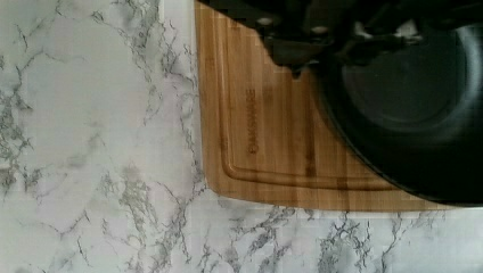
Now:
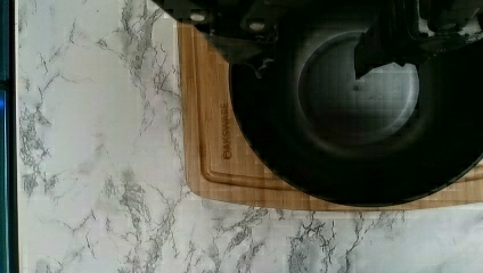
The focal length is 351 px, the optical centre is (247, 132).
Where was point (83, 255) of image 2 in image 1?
[74, 262]
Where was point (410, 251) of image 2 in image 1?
[450, 252]
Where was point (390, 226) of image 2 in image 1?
[429, 226]
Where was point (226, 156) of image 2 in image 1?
[251, 150]
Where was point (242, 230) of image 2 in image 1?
[265, 231]
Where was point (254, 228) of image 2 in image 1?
[279, 229]
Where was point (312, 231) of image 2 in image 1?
[345, 232]
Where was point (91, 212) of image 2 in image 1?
[84, 212]
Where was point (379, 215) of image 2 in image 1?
[419, 215]
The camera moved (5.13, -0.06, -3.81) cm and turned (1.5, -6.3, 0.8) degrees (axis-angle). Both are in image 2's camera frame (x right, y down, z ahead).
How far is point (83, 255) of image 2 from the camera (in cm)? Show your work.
Match in image 1: (74, 262)
Lens distortion: small
Corrected for the turn = (74, 262) rotated by (-1.5, 6.3, -0.8) degrees = (120, 268)
Parallax in x = 120 − 83 = 37 px
Pixels from centre = 120 − 247 = -127 px
Depth = (focal length × move right − pixels from centre × move ahead) / parallax = (351 × 5.13 − (-127) × (-3.81)) / 37 = (1800.63 − 483.87) / 37 = 1316.76 / 37 = 35.6 cm
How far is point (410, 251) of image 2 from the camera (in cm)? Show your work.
Match in image 1: (450, 252)
Lens distortion: small
Corrected for the turn = (450, 252) rotated by (-1.5, 6.3, -0.8) degrees = (510, 269)
Parallax in x = 510 − 410 = 100 px
Pixels from centre = 510 − 247 = 263 px
Depth = (focal length × move right − pixels from centre × move ahead) / parallax = (351 × 5.13 − 263 × (-3.81)) / 100 = (1800.63 − (-1002.03)) / 100 = 2802.66 / 100 = 28.0 cm
